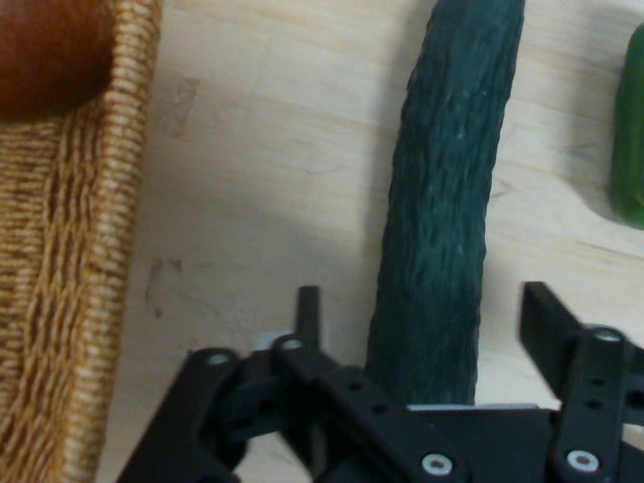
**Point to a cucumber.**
<444, 202>

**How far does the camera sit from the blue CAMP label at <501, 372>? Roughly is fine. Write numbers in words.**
can't see any blue CAMP label

